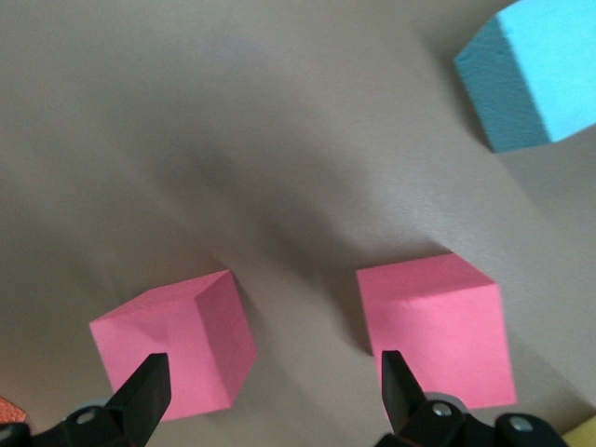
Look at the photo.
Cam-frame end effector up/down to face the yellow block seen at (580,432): down
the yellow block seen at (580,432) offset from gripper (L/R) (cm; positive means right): 17.9
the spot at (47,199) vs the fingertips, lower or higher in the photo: higher
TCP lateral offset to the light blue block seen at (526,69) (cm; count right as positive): 10.4
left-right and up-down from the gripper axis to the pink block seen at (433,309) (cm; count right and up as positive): (7.0, 2.2)
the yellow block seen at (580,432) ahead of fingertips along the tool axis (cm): 4.2
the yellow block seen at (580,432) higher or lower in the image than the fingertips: lower
